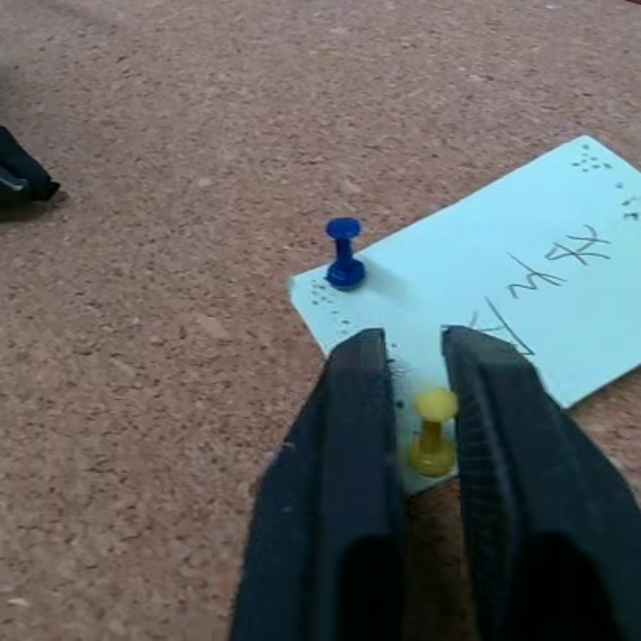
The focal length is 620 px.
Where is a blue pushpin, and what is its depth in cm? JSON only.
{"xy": [344, 254], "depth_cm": 11.7}
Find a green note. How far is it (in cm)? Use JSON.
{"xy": [549, 285], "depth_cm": 11.7}
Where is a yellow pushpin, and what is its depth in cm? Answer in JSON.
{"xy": [431, 430], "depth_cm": 9.2}
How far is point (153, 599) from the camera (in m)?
0.084
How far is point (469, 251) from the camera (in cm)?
12.5
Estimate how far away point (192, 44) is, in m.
0.200
